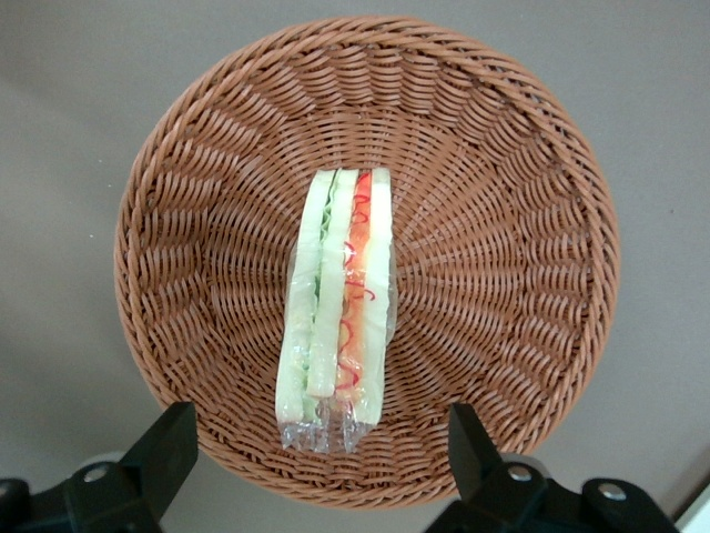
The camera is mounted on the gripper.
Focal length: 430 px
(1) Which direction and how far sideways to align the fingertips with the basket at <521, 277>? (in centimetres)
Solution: About 12.4 cm to the right.
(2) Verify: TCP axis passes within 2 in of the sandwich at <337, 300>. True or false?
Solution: true
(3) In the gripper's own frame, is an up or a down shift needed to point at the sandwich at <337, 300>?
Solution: You'd move up.
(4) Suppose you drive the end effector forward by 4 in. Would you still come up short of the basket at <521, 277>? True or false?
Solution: true
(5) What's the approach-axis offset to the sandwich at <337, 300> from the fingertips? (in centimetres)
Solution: Close to 5.3 cm.
